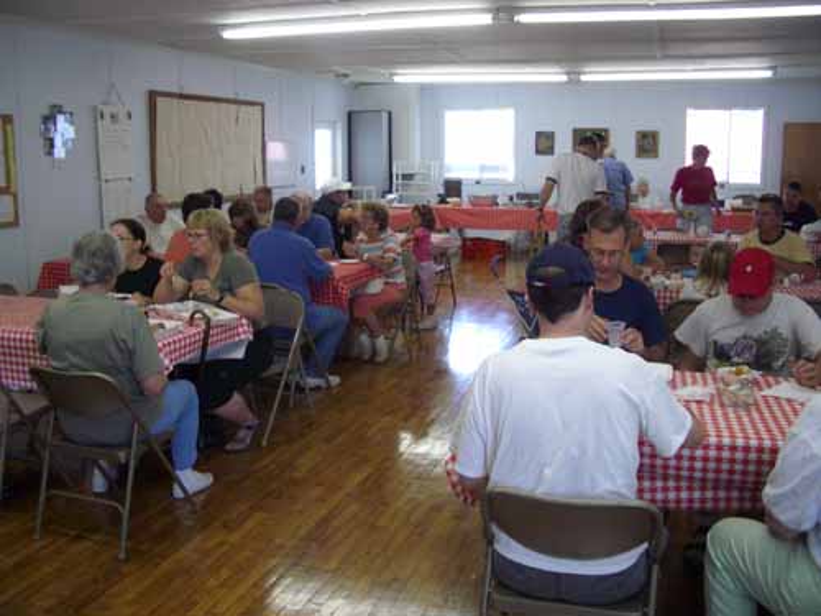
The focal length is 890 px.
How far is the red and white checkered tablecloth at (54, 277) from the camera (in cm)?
717.2
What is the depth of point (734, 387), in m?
2.821
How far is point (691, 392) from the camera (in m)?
2.808
